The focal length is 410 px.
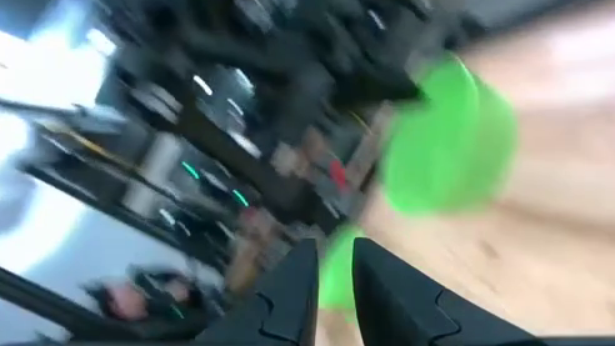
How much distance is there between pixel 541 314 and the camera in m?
0.276

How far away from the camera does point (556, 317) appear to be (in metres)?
0.265

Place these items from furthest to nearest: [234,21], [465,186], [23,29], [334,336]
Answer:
[23,29] > [334,336] > [234,21] > [465,186]

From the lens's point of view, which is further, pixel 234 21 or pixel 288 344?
pixel 234 21

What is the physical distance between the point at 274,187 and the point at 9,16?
2.279 m

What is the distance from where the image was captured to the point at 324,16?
0.331 m

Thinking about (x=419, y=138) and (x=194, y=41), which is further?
(x=419, y=138)

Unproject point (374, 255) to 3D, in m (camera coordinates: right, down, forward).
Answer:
(0.015, 0.019, 0.093)

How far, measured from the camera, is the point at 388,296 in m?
0.077

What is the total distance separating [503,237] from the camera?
0.353 meters

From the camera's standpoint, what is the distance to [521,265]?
31.5 centimetres

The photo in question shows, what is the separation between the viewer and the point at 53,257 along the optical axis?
226.2cm

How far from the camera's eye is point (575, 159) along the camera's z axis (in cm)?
32.5

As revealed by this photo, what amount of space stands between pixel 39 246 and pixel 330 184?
7.156 ft

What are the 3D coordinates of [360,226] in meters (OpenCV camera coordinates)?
(0.088, 0.089, 0.676)

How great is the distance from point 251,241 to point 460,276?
1427mm

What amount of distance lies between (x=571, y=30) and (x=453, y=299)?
0.460m

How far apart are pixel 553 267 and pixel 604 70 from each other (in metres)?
0.182

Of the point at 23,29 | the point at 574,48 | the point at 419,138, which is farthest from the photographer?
the point at 23,29

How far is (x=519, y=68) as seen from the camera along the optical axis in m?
0.477

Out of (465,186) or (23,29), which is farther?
(23,29)

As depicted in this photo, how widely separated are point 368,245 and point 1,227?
8.959 ft

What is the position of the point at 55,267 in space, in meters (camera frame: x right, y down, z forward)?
(-1.430, 0.539, 2.263)
